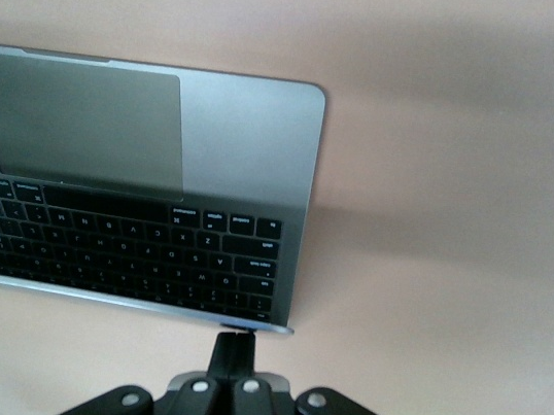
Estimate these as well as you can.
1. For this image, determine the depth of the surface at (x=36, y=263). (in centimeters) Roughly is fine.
Looks like 32 cm.
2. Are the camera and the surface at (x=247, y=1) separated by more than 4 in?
Yes
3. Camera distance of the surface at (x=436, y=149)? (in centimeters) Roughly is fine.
About 24 cm.
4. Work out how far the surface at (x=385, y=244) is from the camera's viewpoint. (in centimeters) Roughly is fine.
28 cm from the camera.
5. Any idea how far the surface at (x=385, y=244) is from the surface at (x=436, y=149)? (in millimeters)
75 mm
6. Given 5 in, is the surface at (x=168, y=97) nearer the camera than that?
No
